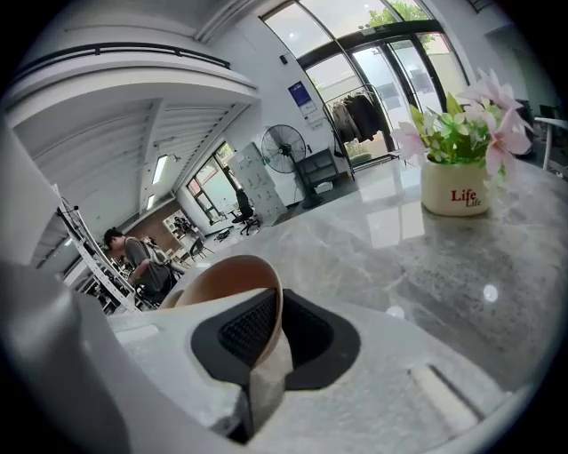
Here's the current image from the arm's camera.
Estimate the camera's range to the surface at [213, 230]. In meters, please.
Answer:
About 5.50 metres
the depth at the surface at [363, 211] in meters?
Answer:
About 0.26 metres
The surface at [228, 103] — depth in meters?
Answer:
About 2.20 metres
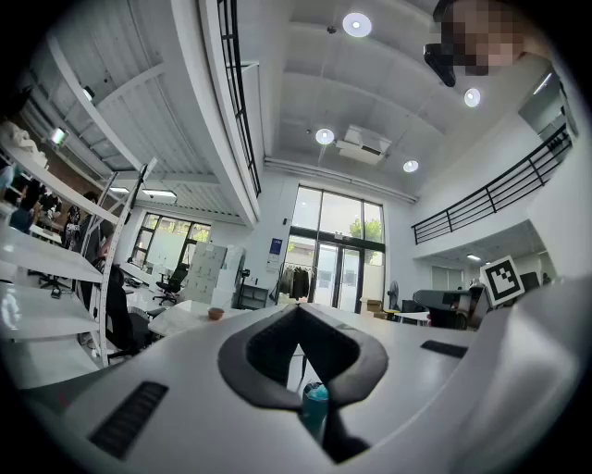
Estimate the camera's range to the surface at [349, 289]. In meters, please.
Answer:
About 4.21 metres
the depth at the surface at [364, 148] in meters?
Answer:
About 3.31 metres
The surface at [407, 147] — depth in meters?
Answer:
About 3.63 metres
